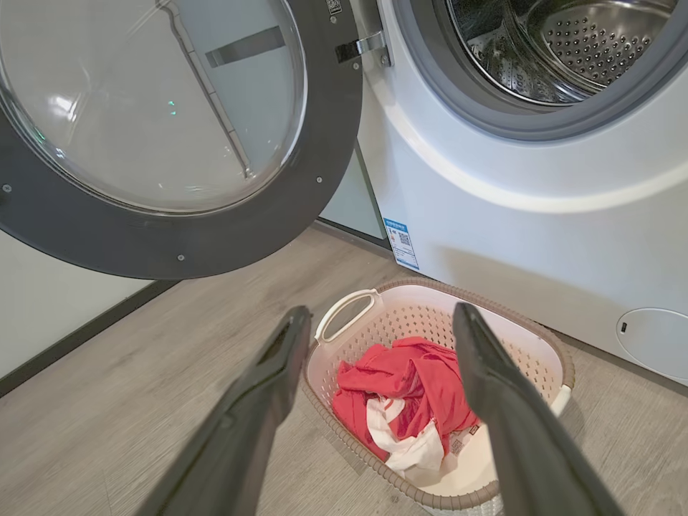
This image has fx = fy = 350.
Give the depth of pixel 631,453 relative to the camera.
A. 37.5 centimeters
B. 21.4 centimeters
A
Pixel 528,326 is further than pixel 625,179 by how much?
A. 3.4 centimeters
B. 0.9 centimeters
C. 6.4 centimeters
D. 1.8 centimeters
C
Estimate the distance from the camera to pixel 177,359.
A. 208.3 centimeters
B. 77.0 centimeters
C. 126.6 centimeters
B
How much distance separates the camera from pixel 182,226?
A. 14.4 centimeters
B. 44.4 centimeters
C. 25.3 centimeters
B
Checking: how far is pixel 648,214 from my camera right now?
A. 19.5 centimeters
B. 30.6 centimeters
B
How much distance lies between pixel 528,326 and pixel 631,453, point to point?
A. 19.9 centimeters
B. 11.8 centimeters
A
